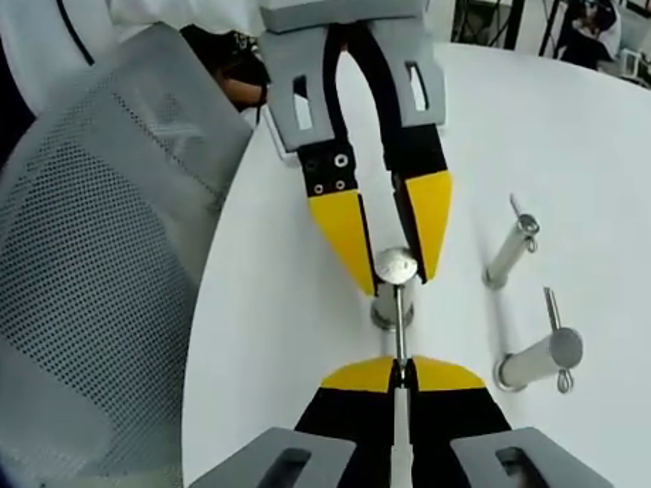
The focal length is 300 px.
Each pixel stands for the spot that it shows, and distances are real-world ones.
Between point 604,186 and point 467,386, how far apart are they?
0.942 ft

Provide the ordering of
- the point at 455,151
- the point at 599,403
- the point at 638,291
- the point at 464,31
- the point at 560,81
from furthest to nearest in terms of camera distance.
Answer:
the point at 464,31 → the point at 560,81 → the point at 455,151 → the point at 638,291 → the point at 599,403

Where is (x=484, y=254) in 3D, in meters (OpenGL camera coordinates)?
(0.110, -0.009, -0.191)

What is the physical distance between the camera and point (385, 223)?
21.8 cm

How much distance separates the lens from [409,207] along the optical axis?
120mm

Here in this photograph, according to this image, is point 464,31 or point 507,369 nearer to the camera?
point 507,369

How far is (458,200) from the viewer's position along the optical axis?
0.220m

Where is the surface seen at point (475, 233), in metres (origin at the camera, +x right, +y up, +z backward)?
(0.109, 0.007, -0.201)

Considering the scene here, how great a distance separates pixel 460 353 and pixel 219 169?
0.263 meters

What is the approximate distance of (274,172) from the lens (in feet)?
0.876

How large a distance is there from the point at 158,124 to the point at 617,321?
40.9cm

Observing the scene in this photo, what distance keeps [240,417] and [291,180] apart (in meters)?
0.189

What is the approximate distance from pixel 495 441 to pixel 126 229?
9.78 inches

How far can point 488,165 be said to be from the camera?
238 millimetres

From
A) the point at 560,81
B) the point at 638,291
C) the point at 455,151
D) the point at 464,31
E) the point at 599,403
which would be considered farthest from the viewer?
the point at 464,31

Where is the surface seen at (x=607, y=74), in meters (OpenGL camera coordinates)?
(1.993, 1.254, -1.201)

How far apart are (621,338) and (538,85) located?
37.8cm

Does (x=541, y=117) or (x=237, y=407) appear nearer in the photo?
(x=237, y=407)

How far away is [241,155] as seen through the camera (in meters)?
0.303

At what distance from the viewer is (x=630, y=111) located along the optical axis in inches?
10.95

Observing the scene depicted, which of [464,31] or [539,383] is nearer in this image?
[539,383]

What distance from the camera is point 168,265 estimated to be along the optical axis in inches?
8.97

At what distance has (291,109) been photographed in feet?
0.386
